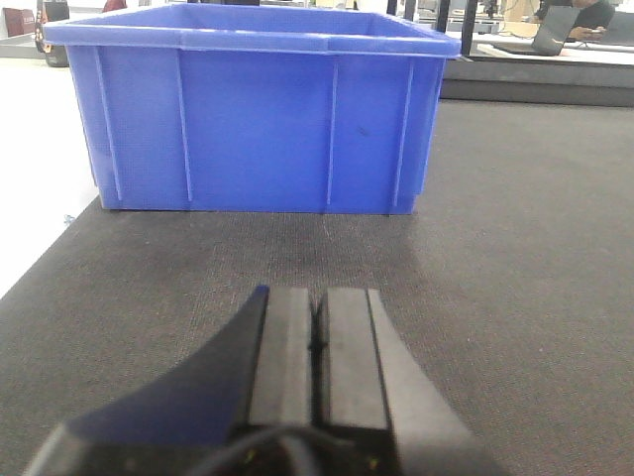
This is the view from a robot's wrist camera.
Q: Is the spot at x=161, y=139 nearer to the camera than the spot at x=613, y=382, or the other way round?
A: The spot at x=613, y=382
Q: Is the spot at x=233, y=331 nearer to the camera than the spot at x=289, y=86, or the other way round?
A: The spot at x=233, y=331
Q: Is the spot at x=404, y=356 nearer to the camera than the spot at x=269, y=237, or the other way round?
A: The spot at x=404, y=356
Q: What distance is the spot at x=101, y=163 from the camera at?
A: 45.2 centimeters
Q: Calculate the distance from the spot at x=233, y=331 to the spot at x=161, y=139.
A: 37.9 centimeters
